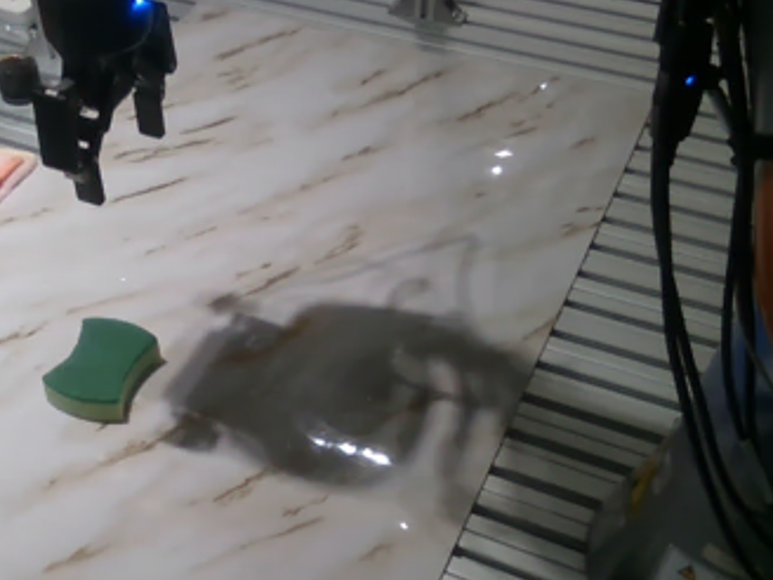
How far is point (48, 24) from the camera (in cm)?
72.4
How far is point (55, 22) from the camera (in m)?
0.717
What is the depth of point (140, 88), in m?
0.834
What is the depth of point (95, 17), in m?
0.706
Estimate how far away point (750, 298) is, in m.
0.536
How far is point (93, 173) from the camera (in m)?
0.784
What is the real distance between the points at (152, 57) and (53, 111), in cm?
13.9
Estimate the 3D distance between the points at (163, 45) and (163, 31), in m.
0.011
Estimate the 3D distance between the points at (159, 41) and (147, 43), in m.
0.012
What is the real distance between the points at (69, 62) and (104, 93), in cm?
3.3
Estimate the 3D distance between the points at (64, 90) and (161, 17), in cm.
12.1
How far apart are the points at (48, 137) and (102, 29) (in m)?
0.084
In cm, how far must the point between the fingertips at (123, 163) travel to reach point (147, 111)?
4.7
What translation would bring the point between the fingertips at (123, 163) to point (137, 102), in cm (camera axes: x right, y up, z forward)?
1.0, 4.9, 0.8
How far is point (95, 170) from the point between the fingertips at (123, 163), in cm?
5.7
